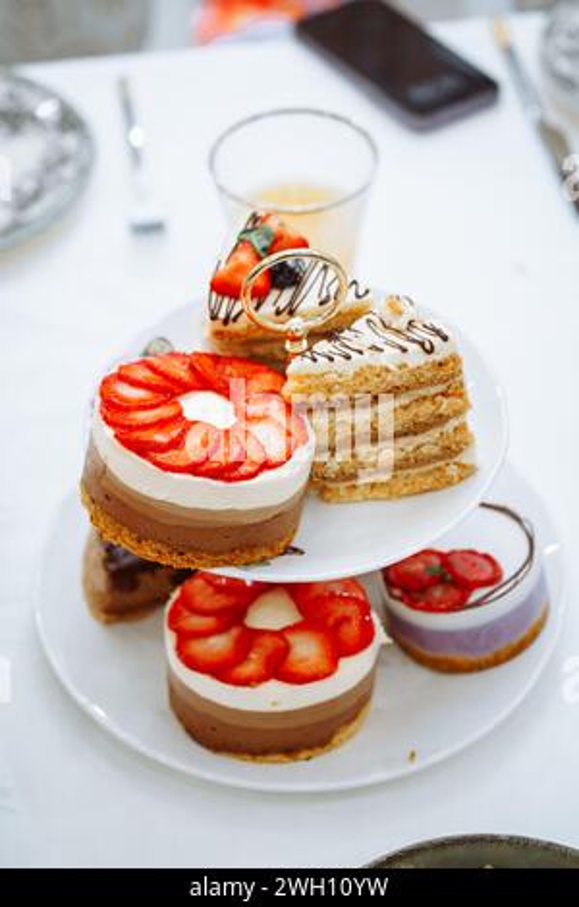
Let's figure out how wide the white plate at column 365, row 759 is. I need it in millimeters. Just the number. 214
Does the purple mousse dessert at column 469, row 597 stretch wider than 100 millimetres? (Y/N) N.
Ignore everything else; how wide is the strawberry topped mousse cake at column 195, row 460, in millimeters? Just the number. 88
